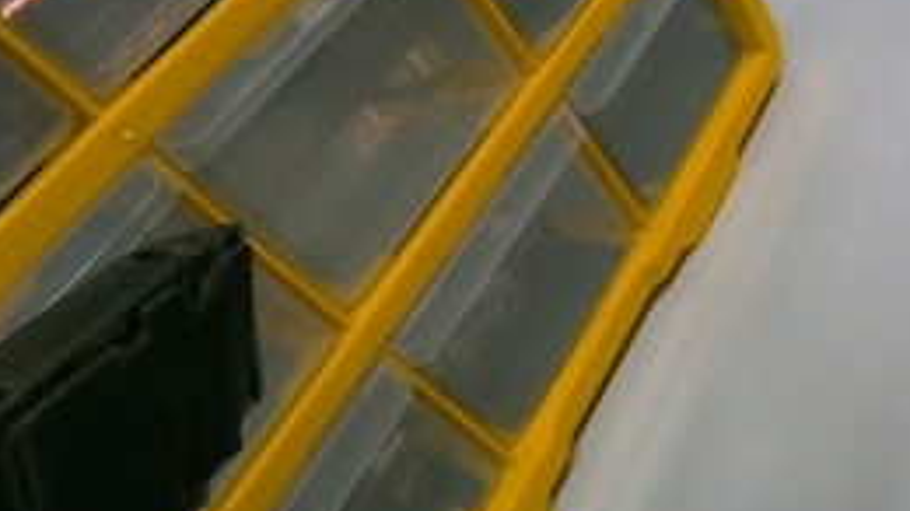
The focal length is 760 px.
In this image, is the drawer at (505, 306) narrower than 7 centimetres? Return a boolean. false
How far into the scene is the drawer at (505, 306), counting from the camera (centimeters)? Roughly is fine. Say it as you would aloud. twenty-nine centimetres
